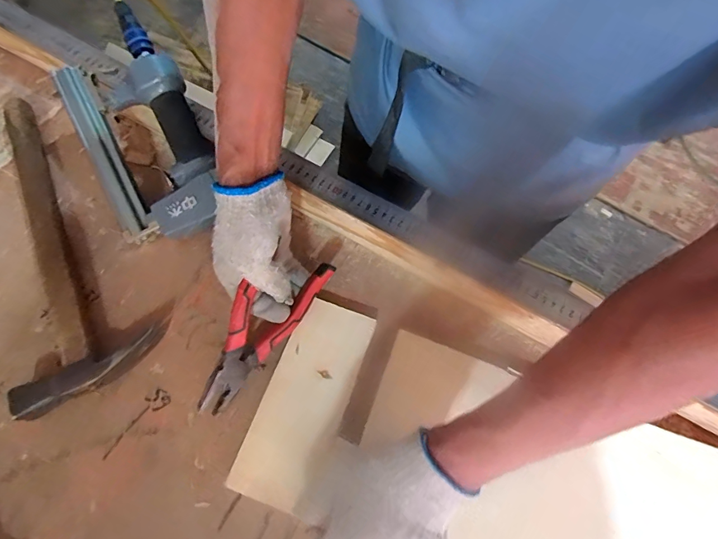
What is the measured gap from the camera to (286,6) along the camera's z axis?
1.152 feet

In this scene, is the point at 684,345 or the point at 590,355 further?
the point at 590,355

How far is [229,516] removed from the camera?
396mm

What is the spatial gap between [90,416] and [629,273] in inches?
55.12

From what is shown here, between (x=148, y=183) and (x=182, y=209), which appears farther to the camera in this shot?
(x=148, y=183)

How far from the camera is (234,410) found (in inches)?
16.54

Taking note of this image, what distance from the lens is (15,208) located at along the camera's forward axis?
50.2 centimetres

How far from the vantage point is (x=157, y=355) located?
0.446m

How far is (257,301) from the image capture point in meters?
0.420

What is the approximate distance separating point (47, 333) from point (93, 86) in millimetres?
279

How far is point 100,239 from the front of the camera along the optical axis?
488 millimetres

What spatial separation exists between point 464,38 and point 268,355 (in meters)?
0.335

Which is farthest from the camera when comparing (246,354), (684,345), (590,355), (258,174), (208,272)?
(208,272)

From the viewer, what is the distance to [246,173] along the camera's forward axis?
36.6 centimetres

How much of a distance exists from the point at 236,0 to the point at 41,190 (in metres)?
0.324

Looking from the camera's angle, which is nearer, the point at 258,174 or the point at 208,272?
the point at 258,174

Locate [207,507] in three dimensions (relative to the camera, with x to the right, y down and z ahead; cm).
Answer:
(-14.7, 23.0, 39.8)

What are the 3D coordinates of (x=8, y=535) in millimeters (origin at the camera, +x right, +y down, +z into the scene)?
(-330, 251, 389)

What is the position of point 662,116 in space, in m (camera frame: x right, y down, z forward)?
(0.178, -0.090, 0.242)

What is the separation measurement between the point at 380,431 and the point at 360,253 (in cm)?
19.4

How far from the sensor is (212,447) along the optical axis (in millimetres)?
414

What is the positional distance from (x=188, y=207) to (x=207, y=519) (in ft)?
1.020

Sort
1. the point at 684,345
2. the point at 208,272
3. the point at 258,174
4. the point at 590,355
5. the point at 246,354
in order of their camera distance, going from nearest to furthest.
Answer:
the point at 684,345 → the point at 590,355 → the point at 258,174 → the point at 246,354 → the point at 208,272
